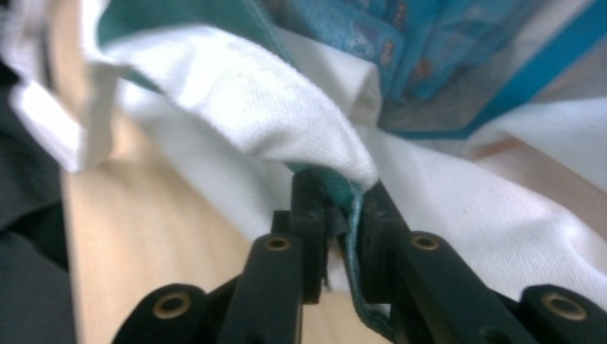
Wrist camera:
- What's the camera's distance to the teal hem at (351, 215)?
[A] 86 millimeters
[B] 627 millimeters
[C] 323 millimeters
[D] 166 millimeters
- A
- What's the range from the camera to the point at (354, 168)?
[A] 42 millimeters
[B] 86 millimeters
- B
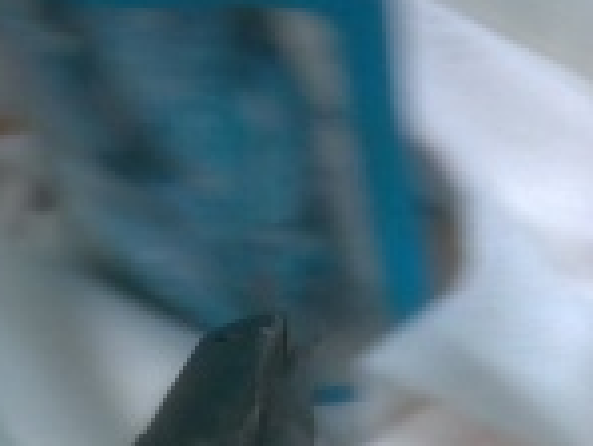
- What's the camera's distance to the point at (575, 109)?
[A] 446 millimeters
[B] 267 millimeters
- B
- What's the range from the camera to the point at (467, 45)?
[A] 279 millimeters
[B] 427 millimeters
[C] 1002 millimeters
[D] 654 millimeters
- A
